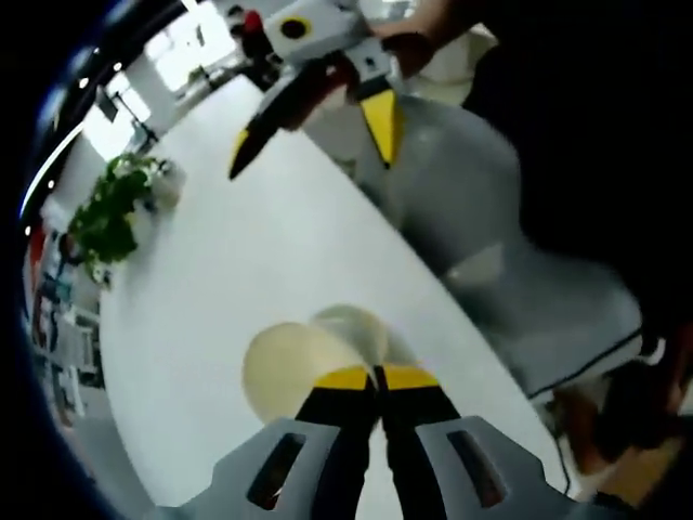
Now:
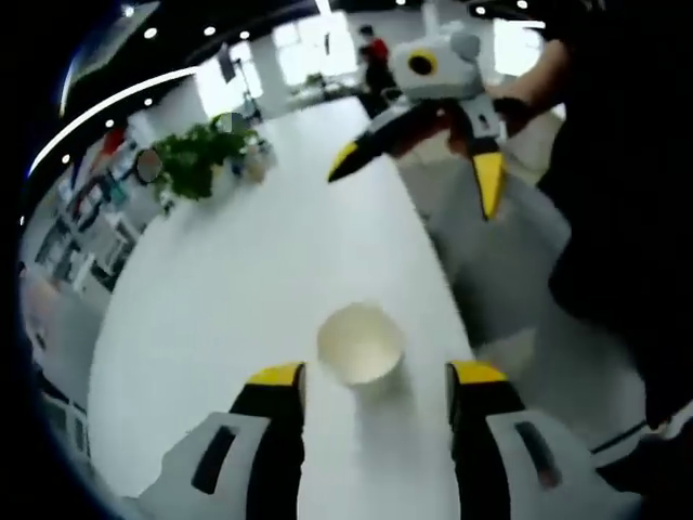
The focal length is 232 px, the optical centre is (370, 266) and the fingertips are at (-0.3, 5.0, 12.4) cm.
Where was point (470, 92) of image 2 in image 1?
[354, 39]
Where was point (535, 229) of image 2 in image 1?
[472, 149]
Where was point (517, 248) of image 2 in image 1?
[456, 173]
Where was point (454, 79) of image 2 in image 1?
[332, 32]
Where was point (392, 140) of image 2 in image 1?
[286, 112]
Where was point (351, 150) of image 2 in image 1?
[243, 139]
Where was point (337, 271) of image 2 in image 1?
[283, 261]
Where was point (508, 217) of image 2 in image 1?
[439, 144]
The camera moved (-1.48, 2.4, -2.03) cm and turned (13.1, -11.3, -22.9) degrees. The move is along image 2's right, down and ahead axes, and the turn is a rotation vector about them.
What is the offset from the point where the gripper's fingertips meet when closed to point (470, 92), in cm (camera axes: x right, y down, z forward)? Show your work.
Match in image 1: (354, 39)
Lens distortion: too large to triangulate
Depth by eye ≈ 15.1 cm
Right of the camera ≈ 9.0 cm
Down from the camera ≈ -15.8 cm
Offset = (right, down, depth) − fingertips = (9.0, -15.8, 15.1) − (-0.3, 5.0, 12.4) = (9.3, -20.8, 2.7) cm
If I closed now, would that point be between the fingertips? no
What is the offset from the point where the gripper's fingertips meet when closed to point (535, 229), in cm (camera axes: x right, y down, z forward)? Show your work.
Match in image 1: (472, 149)
Lens distortion: too large to triangulate
Depth by eye ≈ 22.3 cm
Right of the camera ≈ 19.7 cm
Down from the camera ≈ -4.5 cm
Offset = (right, down, depth) − fingertips = (19.7, -4.5, 22.3) − (-0.3, 5.0, 12.4) = (20.0, -9.5, 9.9) cm
If I closed now, would that point be between the fingertips? no
